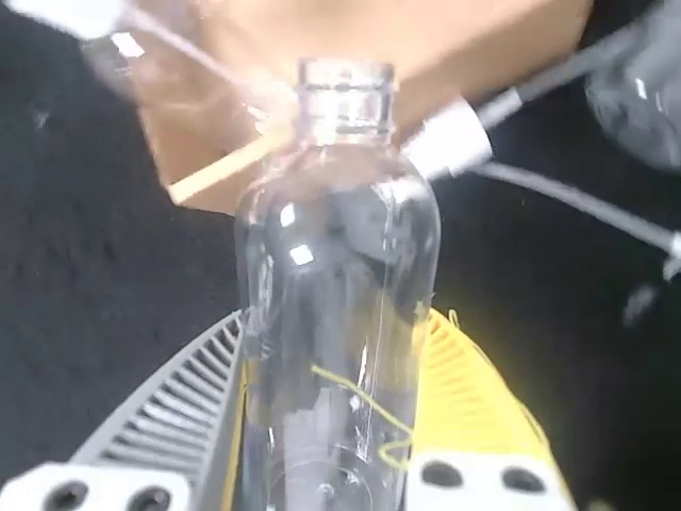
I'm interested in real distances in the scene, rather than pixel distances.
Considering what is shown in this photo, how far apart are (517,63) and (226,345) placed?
0.148 m

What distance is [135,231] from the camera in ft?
0.885

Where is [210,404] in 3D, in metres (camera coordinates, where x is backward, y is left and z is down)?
(-0.093, 0.023, 0.029)

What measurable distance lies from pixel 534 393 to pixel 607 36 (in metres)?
0.139

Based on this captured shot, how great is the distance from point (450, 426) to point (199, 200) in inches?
5.43

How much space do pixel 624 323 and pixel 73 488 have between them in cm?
18.0

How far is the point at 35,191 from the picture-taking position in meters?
0.299

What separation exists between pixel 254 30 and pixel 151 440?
221mm

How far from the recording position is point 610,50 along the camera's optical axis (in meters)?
0.179

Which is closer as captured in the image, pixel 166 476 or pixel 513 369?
pixel 166 476

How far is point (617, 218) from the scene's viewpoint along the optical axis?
18.1 centimetres

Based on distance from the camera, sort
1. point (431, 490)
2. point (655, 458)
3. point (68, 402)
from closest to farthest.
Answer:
point (431, 490), point (655, 458), point (68, 402)

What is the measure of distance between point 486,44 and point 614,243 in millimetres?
87

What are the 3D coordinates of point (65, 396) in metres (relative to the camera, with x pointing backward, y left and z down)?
(-0.274, 0.148, 0.082)

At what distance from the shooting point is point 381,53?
22.4 centimetres

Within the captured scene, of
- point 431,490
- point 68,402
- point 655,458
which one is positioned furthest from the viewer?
point 68,402

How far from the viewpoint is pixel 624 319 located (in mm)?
177

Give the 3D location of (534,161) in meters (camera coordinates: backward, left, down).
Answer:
(-0.193, -0.082, -0.036)

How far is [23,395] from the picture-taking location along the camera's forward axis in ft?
0.935

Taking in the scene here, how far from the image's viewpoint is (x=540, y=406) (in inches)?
7.26

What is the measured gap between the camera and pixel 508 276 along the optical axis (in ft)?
0.633

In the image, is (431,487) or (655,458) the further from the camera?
(655,458)

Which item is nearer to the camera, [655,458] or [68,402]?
[655,458]
